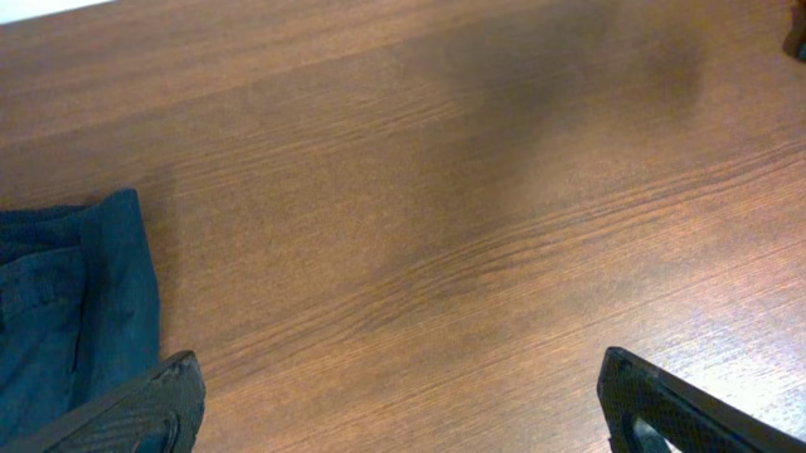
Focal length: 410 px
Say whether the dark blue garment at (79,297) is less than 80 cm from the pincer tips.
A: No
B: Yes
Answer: B
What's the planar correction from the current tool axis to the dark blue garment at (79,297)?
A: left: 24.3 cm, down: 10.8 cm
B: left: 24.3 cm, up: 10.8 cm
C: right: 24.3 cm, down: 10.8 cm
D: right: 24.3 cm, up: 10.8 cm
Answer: A
